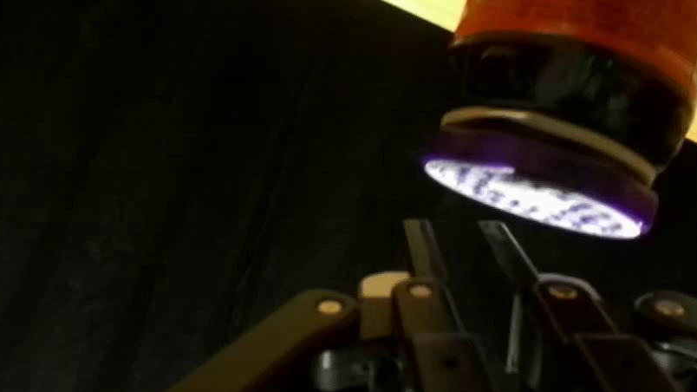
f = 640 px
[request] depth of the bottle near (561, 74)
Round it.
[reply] ~16cm
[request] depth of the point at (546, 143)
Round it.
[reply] ~16cm
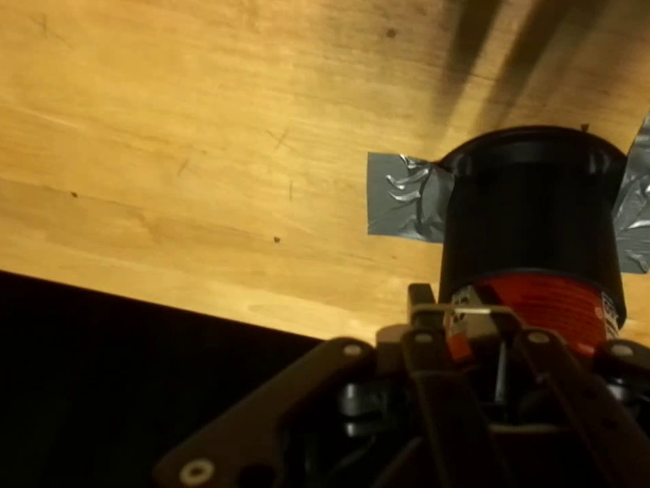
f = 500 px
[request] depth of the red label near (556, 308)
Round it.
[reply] ~18cm
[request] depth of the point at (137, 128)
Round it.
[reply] ~26cm
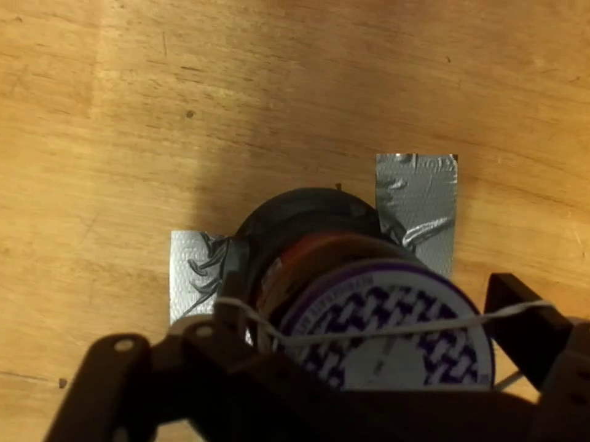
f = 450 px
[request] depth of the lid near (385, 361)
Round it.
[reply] ~13cm
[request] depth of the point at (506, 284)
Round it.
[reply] ~15cm
